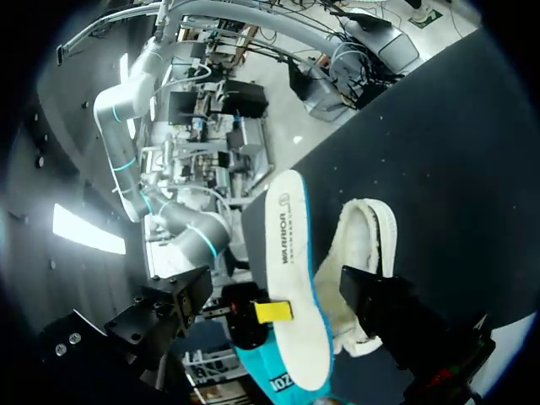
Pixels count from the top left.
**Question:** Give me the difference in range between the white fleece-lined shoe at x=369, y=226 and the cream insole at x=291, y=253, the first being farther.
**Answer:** 3.2 cm

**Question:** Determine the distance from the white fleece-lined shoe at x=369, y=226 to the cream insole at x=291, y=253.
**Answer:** 11.0 cm

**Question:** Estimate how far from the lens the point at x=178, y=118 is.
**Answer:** 189.2 cm

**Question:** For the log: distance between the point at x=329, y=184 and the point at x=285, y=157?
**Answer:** 150.2 cm

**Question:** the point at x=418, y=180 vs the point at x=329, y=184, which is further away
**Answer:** The point at x=329, y=184

